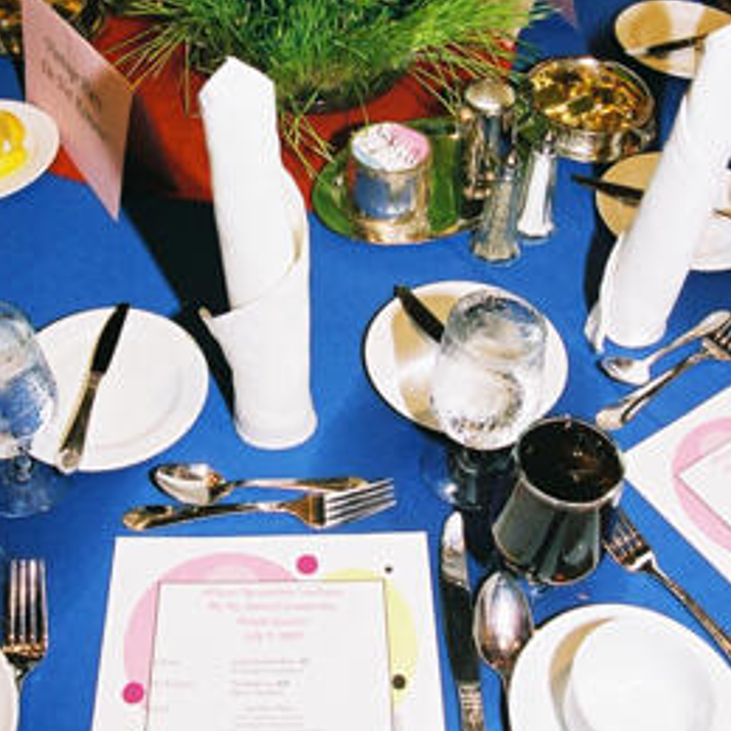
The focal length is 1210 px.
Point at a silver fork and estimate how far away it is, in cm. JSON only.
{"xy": [21, 664], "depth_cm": 74.2}
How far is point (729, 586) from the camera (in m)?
0.783
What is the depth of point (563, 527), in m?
0.715
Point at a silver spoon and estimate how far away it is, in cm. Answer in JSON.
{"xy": [501, 656], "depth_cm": 74.4}
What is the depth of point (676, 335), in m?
0.930
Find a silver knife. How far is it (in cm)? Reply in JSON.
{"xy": [470, 712], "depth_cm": 71.8}
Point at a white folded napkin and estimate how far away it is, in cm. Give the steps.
Location: (260, 260)
Endpoints: (237, 60), (279, 445)
Size in the image = sqrt((279 - 237)^2 + (445 - 60)^2) = 387 px
Actual size: about 24.5 cm
Distance from the camera = focal length * actual size / size in the image = 1210 * 24.5 / 387 = 76.6 cm
